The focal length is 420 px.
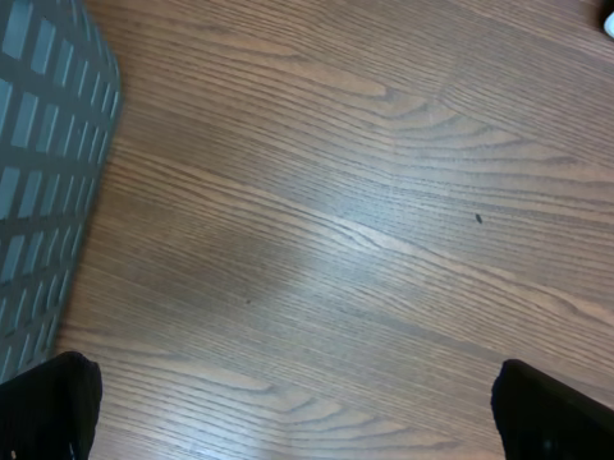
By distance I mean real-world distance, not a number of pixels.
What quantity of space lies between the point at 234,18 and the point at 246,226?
18.2 centimetres

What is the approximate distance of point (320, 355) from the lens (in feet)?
1.24

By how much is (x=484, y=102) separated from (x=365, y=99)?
10.8 cm

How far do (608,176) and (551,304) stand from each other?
0.13 meters

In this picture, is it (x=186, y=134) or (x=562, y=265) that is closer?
(x=186, y=134)

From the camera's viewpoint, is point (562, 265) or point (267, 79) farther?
point (562, 265)

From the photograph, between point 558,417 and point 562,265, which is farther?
point 562,265

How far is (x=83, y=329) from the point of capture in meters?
0.36

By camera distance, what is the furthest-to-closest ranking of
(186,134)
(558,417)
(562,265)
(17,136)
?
(562,265)
(186,134)
(17,136)
(558,417)

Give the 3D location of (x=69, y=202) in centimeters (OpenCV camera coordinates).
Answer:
(-17.3, -2.0, 29.5)

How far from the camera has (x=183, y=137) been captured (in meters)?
0.36

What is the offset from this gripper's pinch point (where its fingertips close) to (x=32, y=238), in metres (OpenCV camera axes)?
(-0.165, -0.029, 0.154)

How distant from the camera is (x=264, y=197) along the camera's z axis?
0.37 meters

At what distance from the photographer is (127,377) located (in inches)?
14.48

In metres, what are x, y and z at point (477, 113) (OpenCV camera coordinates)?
(0.153, -0.105, 0.378)

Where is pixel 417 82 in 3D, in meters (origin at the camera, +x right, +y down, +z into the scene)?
(0.098, -0.131, 0.372)

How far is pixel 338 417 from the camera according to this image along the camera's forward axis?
1.256 feet

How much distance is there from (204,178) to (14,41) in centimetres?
19.5

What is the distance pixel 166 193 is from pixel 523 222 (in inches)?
12.74

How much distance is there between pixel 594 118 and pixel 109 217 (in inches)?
17.58

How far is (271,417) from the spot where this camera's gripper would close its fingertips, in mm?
317

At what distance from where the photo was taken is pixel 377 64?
369 millimetres

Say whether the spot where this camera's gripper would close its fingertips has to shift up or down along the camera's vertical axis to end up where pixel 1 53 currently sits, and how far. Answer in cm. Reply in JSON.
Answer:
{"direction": "up", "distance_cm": 10.8}

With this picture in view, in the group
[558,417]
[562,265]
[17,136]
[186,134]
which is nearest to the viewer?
[558,417]

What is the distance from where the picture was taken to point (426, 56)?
0.37 m

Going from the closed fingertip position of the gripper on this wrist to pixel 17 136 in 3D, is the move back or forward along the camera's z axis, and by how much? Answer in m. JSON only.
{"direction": "forward", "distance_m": 0.103}

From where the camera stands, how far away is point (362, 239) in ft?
1.23
